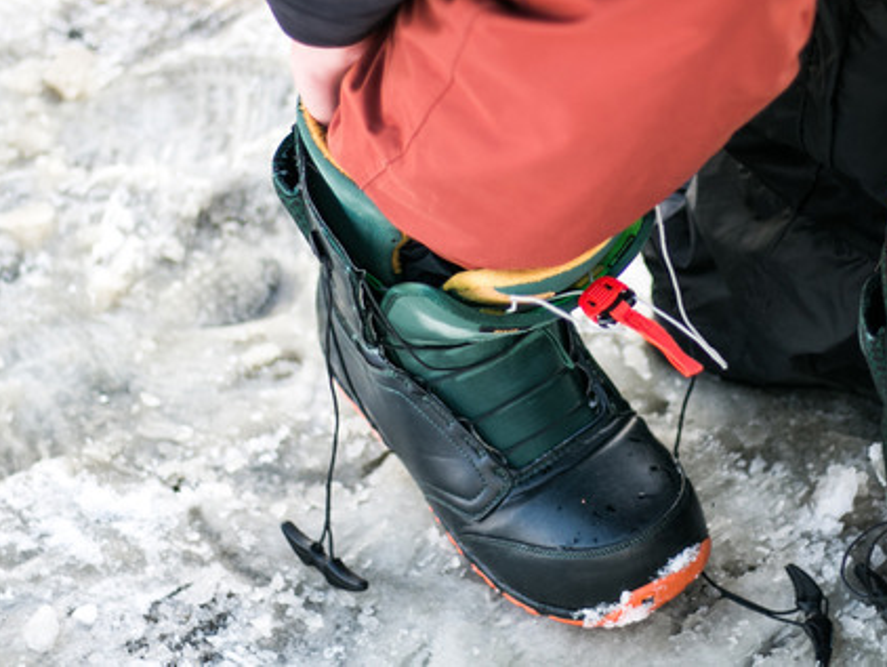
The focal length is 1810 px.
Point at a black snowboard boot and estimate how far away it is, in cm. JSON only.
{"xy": [497, 409], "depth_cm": 107.2}
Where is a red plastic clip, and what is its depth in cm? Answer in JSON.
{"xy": [623, 312], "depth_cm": 103.0}
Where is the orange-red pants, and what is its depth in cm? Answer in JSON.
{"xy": [637, 26], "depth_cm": 82.7}
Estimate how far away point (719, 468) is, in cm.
116.6
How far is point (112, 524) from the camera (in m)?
1.131
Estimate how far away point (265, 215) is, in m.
1.359
